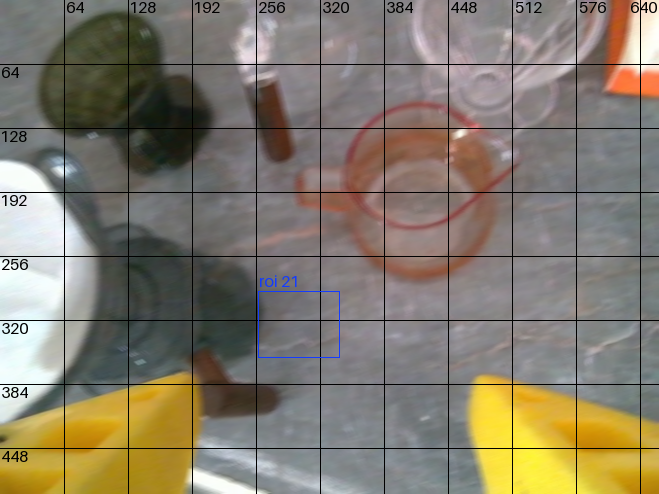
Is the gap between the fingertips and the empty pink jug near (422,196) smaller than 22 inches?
Yes.

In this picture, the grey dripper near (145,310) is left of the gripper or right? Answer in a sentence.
Measured against the claw, the grey dripper near (145,310) lies left.

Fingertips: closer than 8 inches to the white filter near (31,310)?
Yes.

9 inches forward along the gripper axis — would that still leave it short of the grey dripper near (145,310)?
No.

